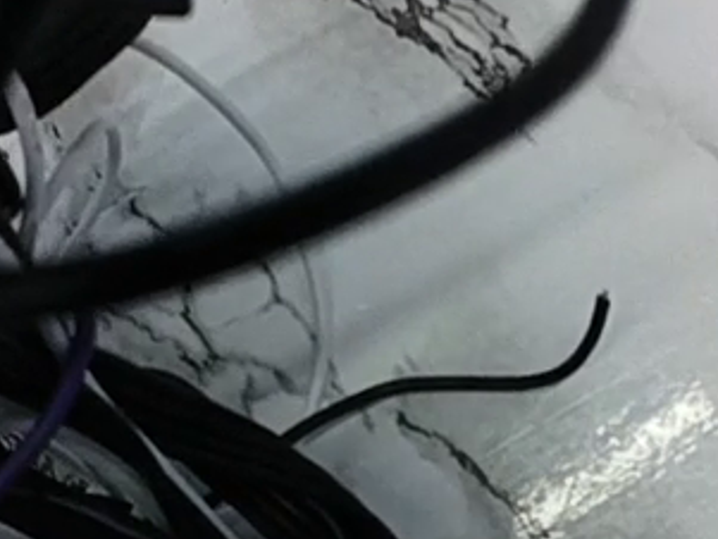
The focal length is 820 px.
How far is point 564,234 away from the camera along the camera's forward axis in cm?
11.5

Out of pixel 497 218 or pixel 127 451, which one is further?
pixel 497 218

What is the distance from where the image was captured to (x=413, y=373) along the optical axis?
4.35 inches

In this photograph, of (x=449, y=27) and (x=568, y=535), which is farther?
(x=449, y=27)

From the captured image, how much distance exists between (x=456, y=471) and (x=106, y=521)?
0.046 m

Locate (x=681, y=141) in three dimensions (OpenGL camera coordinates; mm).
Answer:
(49, 20, -118)

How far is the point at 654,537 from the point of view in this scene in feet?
0.327

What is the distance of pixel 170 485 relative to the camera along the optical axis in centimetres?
8.7

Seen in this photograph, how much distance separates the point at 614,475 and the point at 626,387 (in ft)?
0.040

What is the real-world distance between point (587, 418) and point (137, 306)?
2.60 inches

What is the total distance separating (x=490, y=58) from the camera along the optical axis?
0.412 ft

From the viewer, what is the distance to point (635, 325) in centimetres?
10.9

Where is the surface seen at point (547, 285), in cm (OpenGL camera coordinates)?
(2.6, -0.2, -11.3)

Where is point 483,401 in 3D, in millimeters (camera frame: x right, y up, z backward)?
(17, -18, -108)

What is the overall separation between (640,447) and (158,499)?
62mm

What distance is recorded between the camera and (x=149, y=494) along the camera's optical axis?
0.086 metres

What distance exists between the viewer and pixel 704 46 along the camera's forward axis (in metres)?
0.123

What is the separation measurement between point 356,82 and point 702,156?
0.178 feet

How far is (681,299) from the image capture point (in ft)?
0.361

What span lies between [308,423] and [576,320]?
0.039 m

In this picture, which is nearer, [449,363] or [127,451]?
[127,451]
